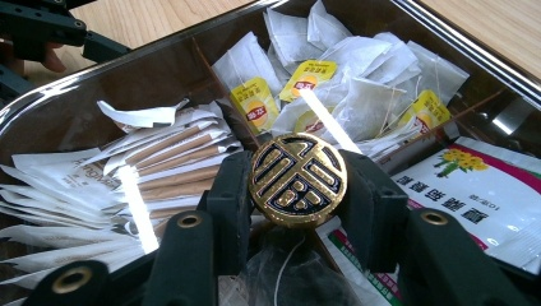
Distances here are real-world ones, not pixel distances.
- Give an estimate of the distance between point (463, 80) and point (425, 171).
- 6cm or so.
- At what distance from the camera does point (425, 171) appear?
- That's 14cm.
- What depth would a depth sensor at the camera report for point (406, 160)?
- Close to 15cm.
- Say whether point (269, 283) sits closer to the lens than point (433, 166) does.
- yes
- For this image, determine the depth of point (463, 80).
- Approximately 15cm.
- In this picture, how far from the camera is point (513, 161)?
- 13cm.
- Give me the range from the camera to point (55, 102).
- Somewhere near 15cm.
